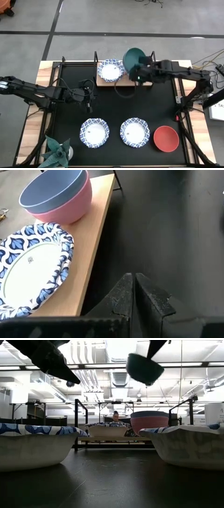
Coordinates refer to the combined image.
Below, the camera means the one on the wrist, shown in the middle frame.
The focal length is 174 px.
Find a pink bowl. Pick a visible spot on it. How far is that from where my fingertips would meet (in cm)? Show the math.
Where the fingertips would meet: pixel (134, 280), depth ~ 11.0 cm
Pink bowl: pixel (67, 206), depth ~ 31.7 cm
Forward = object depth - fingertip depth = 31.7 - 11.0 = 20.7 cm
Right of the fingertips ~ -10.2 cm
Down from the fingertips ~ -10.0 cm
Total distance = sqrt(forward**2 + right**2 + down**2) = sqrt(20.7**2 + (-10.2)**2 + (-10.0)**2) = 25.2 cm
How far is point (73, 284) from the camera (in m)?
0.297
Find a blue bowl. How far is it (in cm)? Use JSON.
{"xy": [53, 185], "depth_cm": 40.3}
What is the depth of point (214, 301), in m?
0.254
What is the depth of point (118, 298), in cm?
7.2
